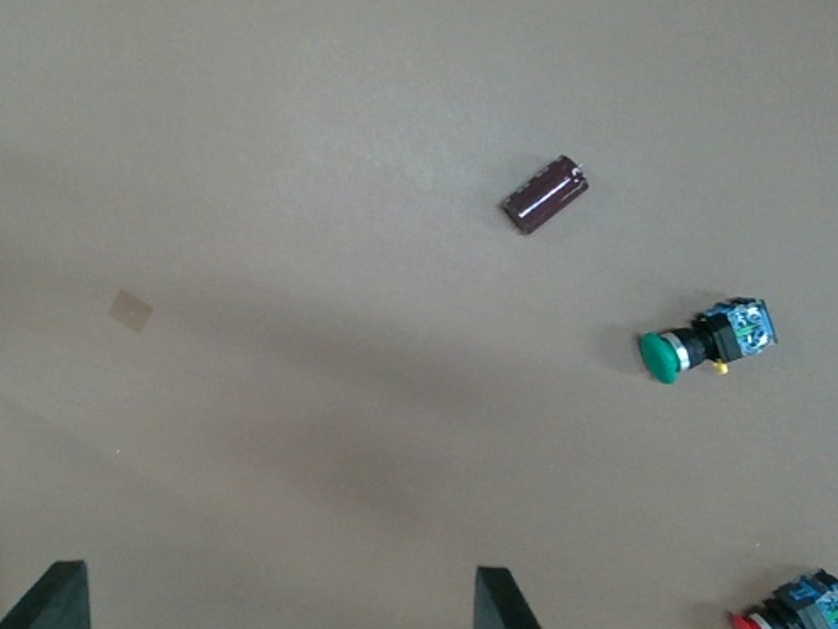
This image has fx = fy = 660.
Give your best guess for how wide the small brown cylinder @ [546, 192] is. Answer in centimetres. It's about 3.0 centimetres across.
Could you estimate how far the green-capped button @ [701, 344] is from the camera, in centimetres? Depth: 44.9 centimetres.
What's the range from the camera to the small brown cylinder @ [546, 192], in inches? Estimated at 17.5 inches.
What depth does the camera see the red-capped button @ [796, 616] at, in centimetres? I'd say 47.2 centimetres.
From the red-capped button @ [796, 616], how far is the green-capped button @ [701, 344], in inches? Approximately 8.5 inches.
